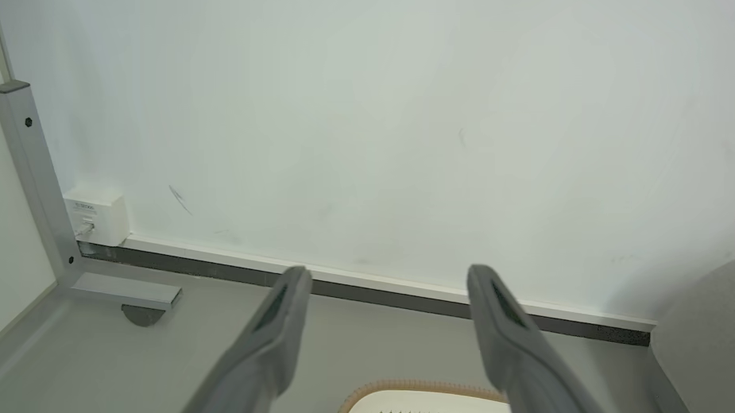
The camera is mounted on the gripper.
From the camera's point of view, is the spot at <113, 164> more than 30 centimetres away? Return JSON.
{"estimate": true}
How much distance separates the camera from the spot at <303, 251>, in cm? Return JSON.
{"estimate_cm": 75.1}
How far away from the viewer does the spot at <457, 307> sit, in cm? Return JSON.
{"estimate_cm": 78.7}
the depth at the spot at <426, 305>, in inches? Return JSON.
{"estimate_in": 31.0}
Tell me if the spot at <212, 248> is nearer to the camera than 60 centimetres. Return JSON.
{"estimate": false}
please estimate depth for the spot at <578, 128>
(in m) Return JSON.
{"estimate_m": 0.604}
